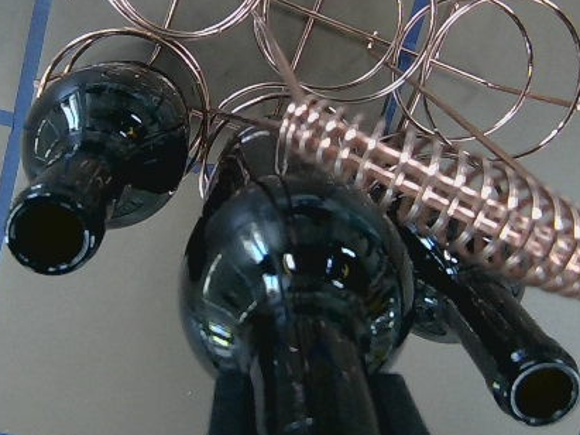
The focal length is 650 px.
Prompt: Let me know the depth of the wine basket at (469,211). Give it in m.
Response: approximately 0.130 m

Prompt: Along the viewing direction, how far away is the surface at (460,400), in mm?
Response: approximately 526 mm

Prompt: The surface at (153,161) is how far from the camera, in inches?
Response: approximately 10.6 in

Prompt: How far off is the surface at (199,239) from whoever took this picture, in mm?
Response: approximately 200 mm

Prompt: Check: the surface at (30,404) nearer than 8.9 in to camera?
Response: no

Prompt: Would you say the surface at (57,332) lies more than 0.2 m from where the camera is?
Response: yes

